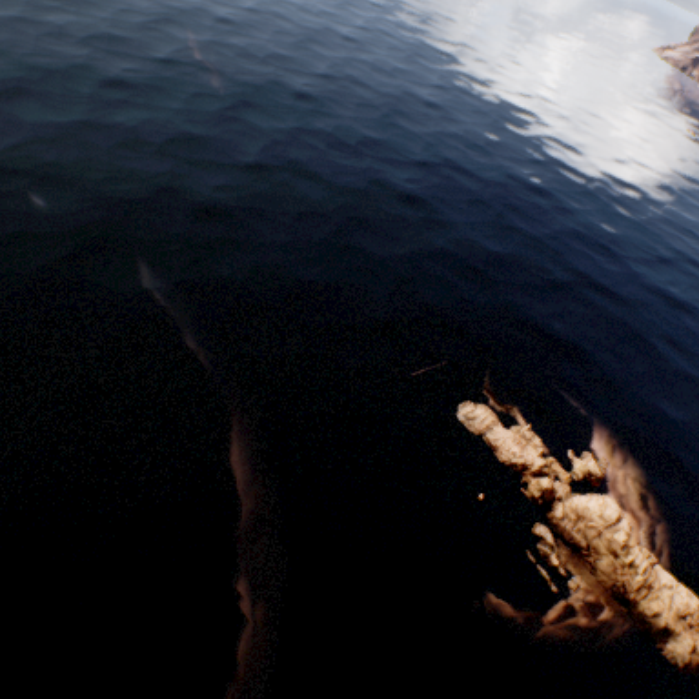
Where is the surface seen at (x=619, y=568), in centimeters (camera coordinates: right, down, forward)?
(1339, 1083, 2892)

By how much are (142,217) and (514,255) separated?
31.6 meters

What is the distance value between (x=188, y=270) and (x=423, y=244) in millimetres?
20416

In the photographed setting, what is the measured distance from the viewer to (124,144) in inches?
1775

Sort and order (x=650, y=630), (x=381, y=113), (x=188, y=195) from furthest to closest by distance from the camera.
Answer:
(x=381, y=113)
(x=188, y=195)
(x=650, y=630)

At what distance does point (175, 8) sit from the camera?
70900 mm

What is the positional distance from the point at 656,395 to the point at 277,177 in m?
34.5

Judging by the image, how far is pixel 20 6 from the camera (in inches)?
2255

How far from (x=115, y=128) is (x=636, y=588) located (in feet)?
155

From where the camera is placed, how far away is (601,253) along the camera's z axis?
58.5 metres

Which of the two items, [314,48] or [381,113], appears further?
[314,48]

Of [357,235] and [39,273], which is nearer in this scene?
[39,273]

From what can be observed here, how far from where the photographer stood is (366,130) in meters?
62.4

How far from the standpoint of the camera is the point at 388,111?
68417 millimetres

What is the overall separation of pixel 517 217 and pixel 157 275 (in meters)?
37.8

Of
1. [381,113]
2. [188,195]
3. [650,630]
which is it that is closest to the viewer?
[650,630]

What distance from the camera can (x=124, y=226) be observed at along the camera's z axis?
37993 mm

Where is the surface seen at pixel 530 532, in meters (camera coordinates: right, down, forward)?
(9.47, 9.53, 30.54)

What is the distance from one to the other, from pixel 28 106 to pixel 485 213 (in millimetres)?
40216

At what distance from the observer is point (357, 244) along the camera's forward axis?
4531 centimetres

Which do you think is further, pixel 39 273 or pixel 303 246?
pixel 303 246

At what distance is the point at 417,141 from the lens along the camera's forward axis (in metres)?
64.7

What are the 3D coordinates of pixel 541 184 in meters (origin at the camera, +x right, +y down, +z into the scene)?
(22.29, -19.16, 66.99)
